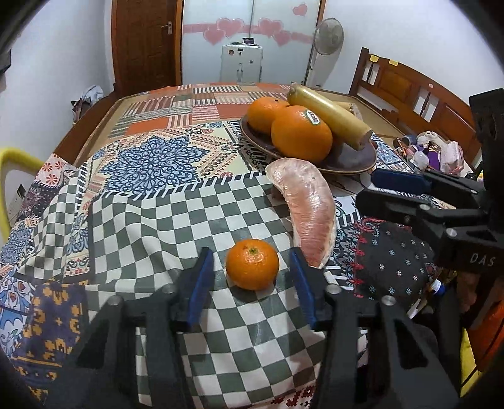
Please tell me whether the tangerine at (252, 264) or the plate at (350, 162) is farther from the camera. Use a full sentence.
Measured from the camera, the farther of the tangerine at (252, 264) and the plate at (350, 162) is the plate.
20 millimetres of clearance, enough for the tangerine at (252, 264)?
no
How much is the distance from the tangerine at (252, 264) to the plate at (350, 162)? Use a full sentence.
The Euclidean distance from the tangerine at (252, 264) to the plate at (350, 162) measures 19 centimetres.
